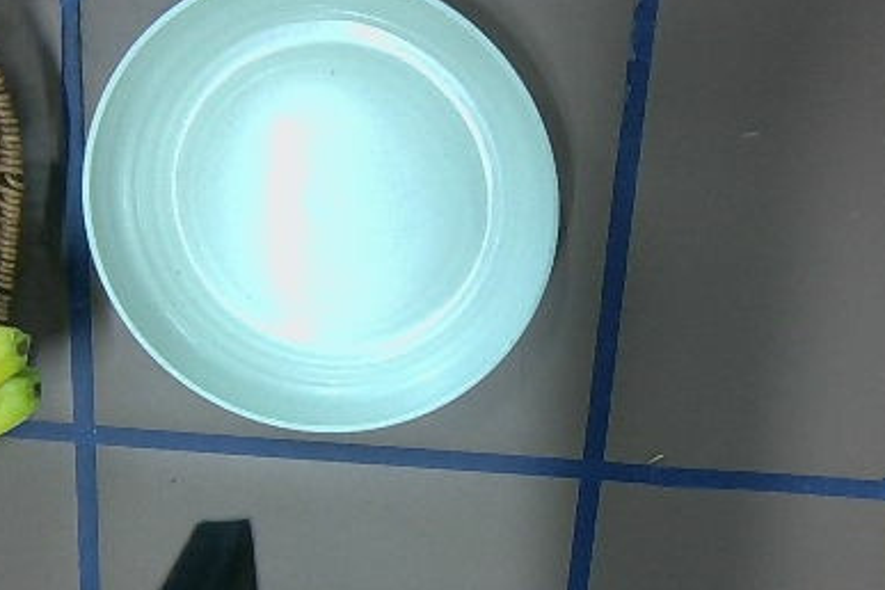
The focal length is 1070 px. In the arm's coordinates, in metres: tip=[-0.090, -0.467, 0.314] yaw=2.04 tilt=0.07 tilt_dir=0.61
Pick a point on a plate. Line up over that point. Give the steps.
Plate: pixel (321, 168)
Spot straight below the gripper: (535, 179)
Offset right in the picture ≈ -0.090 m
Offset up in the picture ≈ 0.005 m
Picture right, in the arm's axes = (cos(yaw), sin(yaw)) = (cos(2.04), sin(2.04)) = (-0.452, 0.892)
Picture up, in the arm's axes = (-sin(yaw), cos(yaw)) = (-0.892, -0.452)
Move = offset right × picture right + offset up × picture up = -0.090 × (-0.452, 0.892) + 0.005 × (-0.892, -0.452) = (0.036, -0.083) m
Target = tip + move = (-0.090, -0.467) + (0.036, -0.083) = (-0.054, -0.550) m
Length of the move = √(0.036² + (-0.083)²) = 0.090 m
Lined up before the move (within 0.02 m)? 0.090 ≥ 0.02, so no
